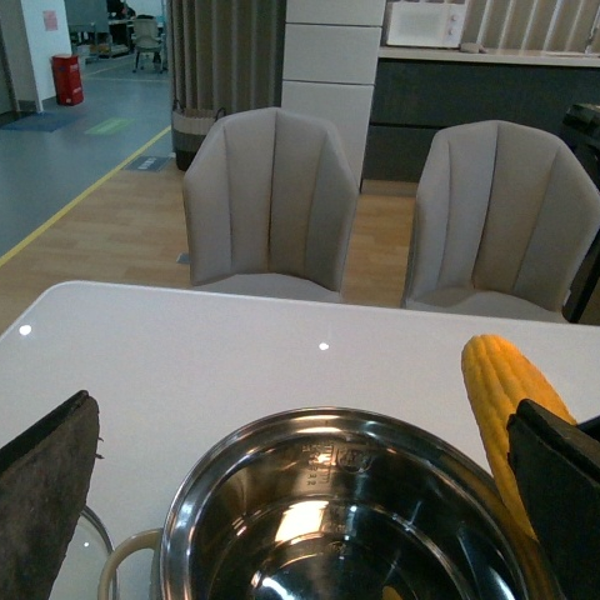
* **fingertip plane to the pot at pixel (315,503) (centimeters):** 19
* **the pot at pixel (315,503) sideways distance from gripper (centimeters; positive means right):** 4
* **the pot at pixel (315,503) vertical misalignment, end effector frame (centimeters; count down as positive):** 27
